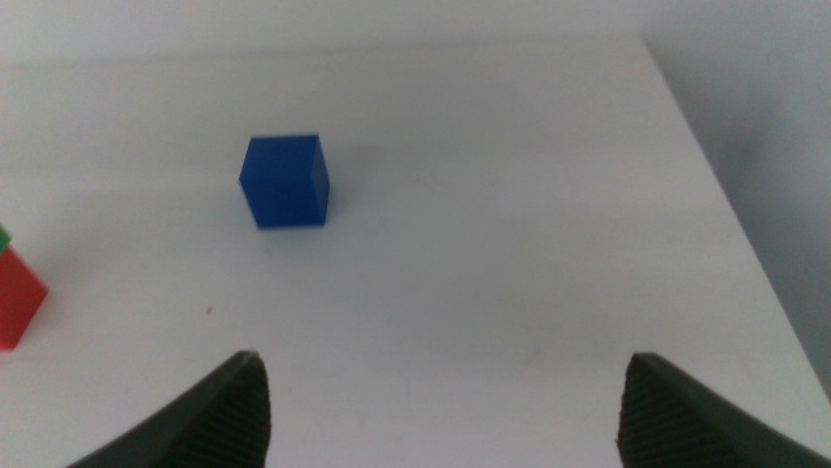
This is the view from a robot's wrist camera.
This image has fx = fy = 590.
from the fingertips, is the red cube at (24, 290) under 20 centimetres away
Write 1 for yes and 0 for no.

0

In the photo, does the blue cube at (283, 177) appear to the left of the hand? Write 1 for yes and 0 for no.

1

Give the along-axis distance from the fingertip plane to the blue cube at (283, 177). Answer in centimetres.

About 29.0 centimetres, forward only.

